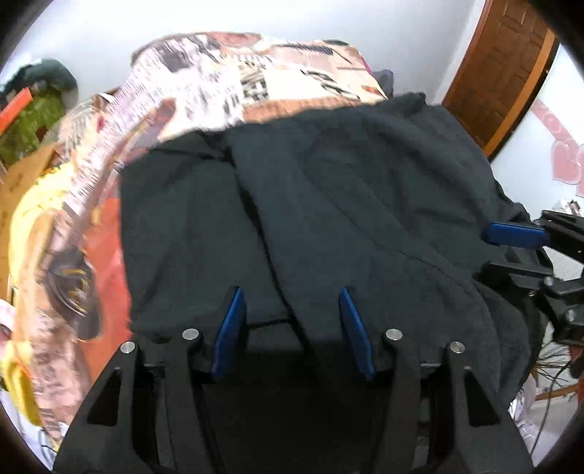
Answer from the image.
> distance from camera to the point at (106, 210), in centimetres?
24.0 cm.
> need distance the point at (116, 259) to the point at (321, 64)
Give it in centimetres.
68.0 cm.
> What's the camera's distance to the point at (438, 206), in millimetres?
180 mm.
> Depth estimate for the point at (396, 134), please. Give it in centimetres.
20.6 cm.
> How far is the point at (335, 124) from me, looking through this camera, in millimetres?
221 mm.
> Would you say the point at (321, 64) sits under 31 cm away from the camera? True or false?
False.
